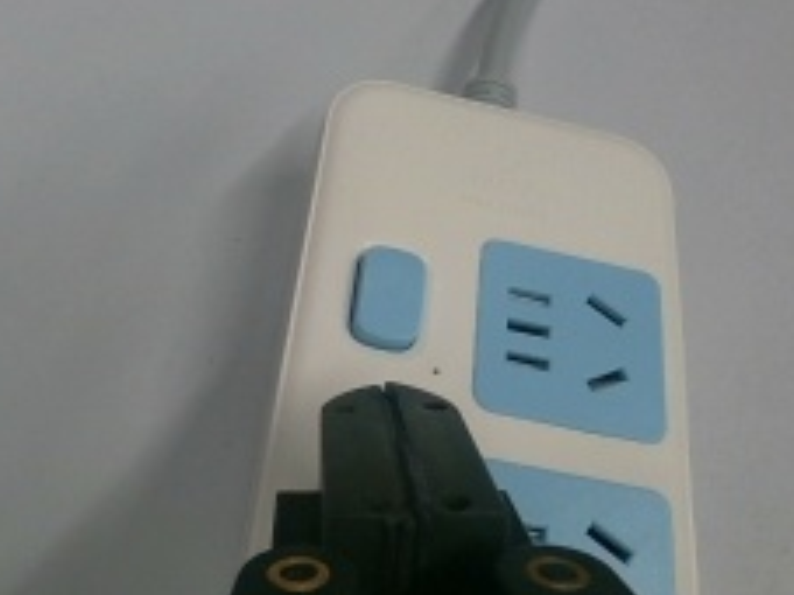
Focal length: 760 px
From the camera's view, the space between the strip and the blue switch button at 386,299 lies on which side of the blue switch button at 386,299, left or right? -> right
To switch this shot from landscape to portrait, suppose you rotate it a quarter turn to the left, counterclockwise. Would the blue switch button at 386,299 then sit above or below the strip? -> below
